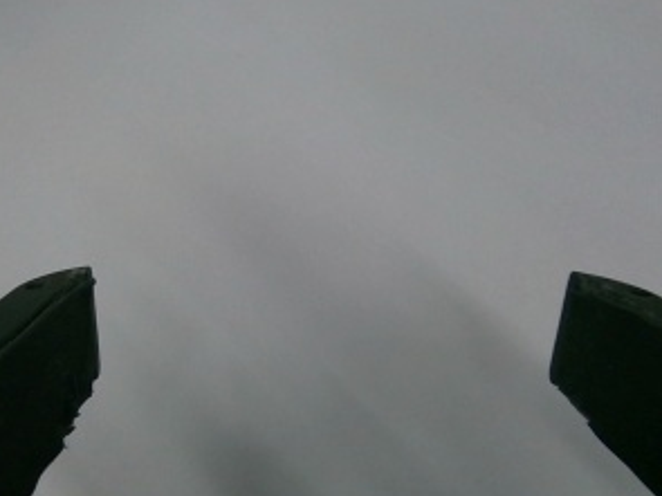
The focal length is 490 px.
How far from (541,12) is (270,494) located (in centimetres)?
25.8

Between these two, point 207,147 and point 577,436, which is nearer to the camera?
point 577,436

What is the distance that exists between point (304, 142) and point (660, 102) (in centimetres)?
15.7

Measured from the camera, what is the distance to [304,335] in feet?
0.480

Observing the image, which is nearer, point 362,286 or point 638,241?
point 362,286

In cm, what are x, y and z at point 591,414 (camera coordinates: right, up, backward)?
(4.3, -2.8, -8.7)

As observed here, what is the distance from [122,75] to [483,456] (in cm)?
19.8

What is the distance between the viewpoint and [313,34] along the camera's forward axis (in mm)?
231

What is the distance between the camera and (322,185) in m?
0.180

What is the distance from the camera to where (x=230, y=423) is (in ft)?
0.425

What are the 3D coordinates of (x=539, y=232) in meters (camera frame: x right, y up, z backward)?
(0.072, 0.005, -0.178)

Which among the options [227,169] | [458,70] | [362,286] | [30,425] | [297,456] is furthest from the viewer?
[458,70]

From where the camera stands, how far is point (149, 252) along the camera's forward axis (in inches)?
6.13

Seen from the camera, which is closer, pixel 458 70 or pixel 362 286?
pixel 362 286

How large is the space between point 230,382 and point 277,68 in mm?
142

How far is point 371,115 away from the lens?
203 mm

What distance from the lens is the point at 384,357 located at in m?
0.145

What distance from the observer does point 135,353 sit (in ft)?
0.448

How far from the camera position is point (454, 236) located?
173mm

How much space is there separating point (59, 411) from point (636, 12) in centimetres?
31.3

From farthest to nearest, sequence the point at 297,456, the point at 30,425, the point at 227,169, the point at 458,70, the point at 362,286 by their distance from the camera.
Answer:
the point at 458,70 → the point at 227,169 → the point at 362,286 → the point at 297,456 → the point at 30,425

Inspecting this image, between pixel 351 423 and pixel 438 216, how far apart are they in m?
0.080

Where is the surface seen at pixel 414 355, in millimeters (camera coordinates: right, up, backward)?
(24, -32, -147)
